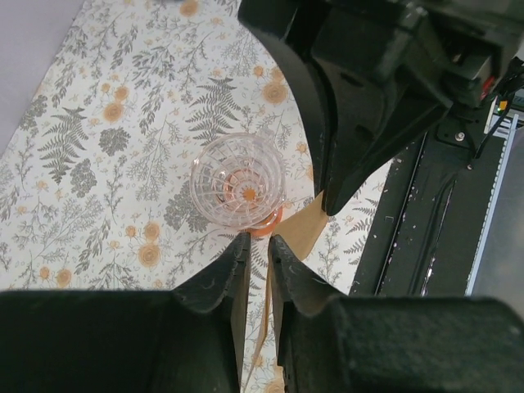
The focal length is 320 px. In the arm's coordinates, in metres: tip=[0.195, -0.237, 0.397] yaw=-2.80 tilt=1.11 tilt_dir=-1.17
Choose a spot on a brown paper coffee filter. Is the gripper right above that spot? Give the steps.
Brown paper coffee filter: pixel (300, 231)
Where the gripper would land: (285, 266)
Offset right in the image ≈ 0.019 m
Offset up in the image ≈ 0.010 m
Image right, in the arm's axes = (cos(yaw), sin(yaw)) = (cos(-2.80), sin(-2.80)) = (-0.942, -0.335)
Image up, in the arm's axes = (-sin(yaw), cos(yaw)) = (0.335, -0.942)
Move = offset right × image right + offset up × image up = 0.019 × (-0.942, -0.335) + 0.010 × (0.335, -0.942) = (-0.015, -0.016) m
Target = tip + move = (0.195, -0.237) + (-0.015, -0.016) = (0.180, -0.253) m
Length of the move = √((-0.015)² + (-0.016)²) = 0.022 m
Lined up (within 0.02 m)? 0.022 ≥ 0.02, so no
